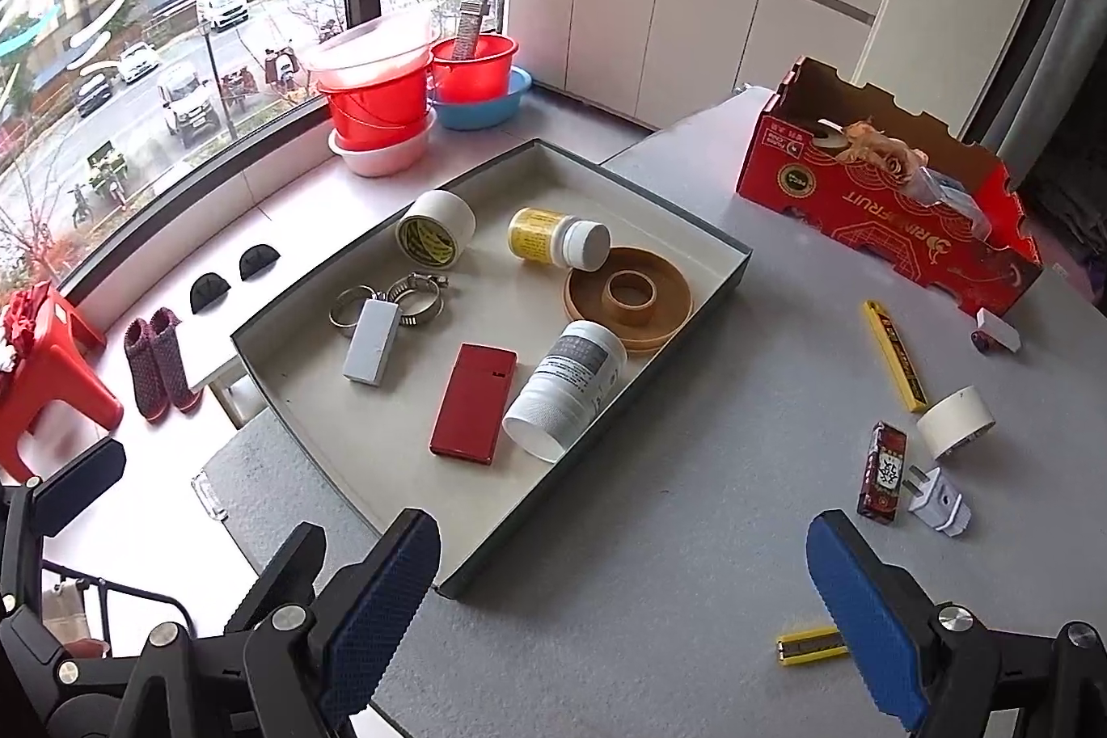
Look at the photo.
In a top-to-bottom list of what's in the photo, would the yellow cutter be placed ahead of the dark red packet located at 884,470?
=> Yes
To put the white plug on the opposite side of the yellow bottle located at 555,238 in the camera's view, should it be moved left or right?
=> Left
Would turning the camera right swing it away from or toward the white tape roll?
=> Toward
